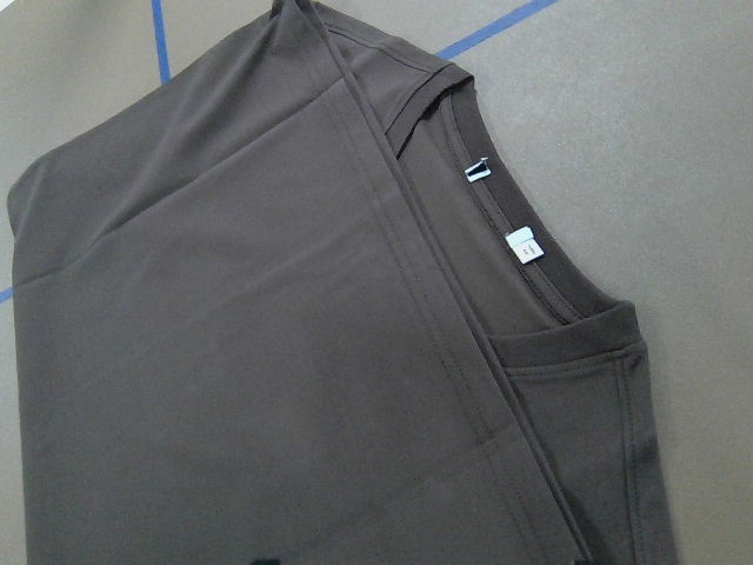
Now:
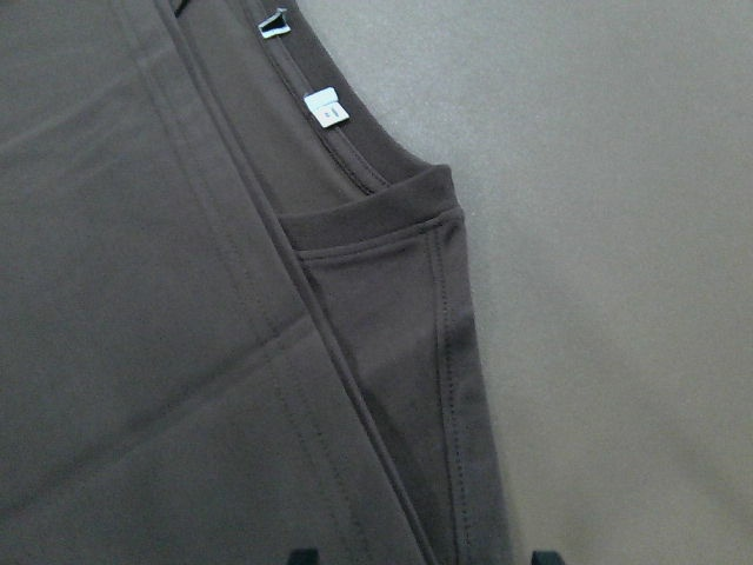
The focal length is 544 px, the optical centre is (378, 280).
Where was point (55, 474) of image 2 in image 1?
[336, 524]
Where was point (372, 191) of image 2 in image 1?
[566, 320]
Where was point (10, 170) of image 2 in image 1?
[285, 287]
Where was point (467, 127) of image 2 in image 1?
[649, 266]
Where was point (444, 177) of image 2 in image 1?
[629, 313]
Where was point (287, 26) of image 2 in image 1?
[488, 170]
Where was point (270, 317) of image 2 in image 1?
[486, 420]
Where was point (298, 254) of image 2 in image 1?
[505, 370]
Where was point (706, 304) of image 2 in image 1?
out of view
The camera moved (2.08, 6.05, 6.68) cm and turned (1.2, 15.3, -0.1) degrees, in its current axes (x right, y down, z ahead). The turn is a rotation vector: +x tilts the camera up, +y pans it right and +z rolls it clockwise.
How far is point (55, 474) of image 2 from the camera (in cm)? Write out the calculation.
Same point in image 1: (336, 524)
Lens distortion: small
With the camera's turn undone = (336, 524) rotated by (-1.2, -15.3, 0.1) degrees = (181, 553)
Shift in x = 181 - 55 = 126 px
Pixels from centre = 181 - 378 = -197 px
Depth = (focal length × move right - pixels from centre × move ahead) / shift = (544 × 2.08 - (-197) × 6.68) / 126 = (1131.52 - (-1315.96)) / 126 = 2447.48 / 126 = 19.4 cm
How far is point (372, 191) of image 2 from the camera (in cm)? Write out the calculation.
Same point in image 1: (566, 320)
Lens distortion: small
With the camera's turn undone = (566, 320) rotated by (-1.2, -15.3, 0.1) degrees = (414, 329)
Shift in y = 329 - 191 = 138 px
Pixels from centre = 329 - 280 = 49 px
Depth = (focal length × move down - pixels from centre × move ahead) / shift = (544 × 6.05 - 49 × 6.68) / 138 = (3291.2 - 327.32) / 138 = 2963.88 / 138 = 21.5 cm
